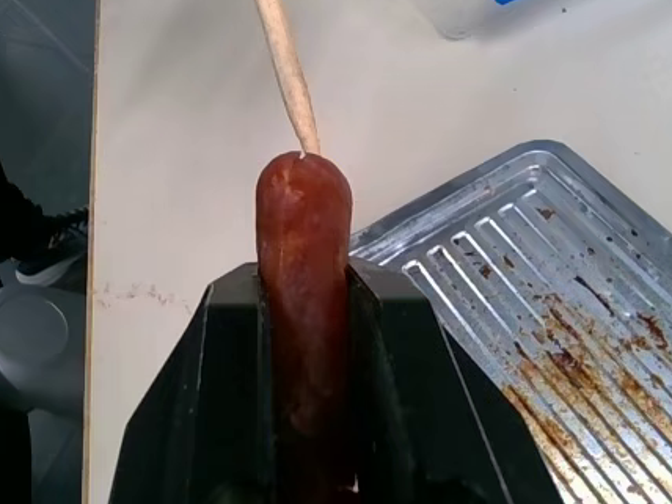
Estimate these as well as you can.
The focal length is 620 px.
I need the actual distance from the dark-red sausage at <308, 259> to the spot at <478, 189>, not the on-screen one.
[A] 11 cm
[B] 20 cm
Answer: [B]
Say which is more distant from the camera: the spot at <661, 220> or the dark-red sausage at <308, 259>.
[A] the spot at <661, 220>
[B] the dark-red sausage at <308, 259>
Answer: [A]
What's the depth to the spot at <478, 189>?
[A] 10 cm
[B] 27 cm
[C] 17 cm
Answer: [B]
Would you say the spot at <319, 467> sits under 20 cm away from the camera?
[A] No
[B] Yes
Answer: [B]
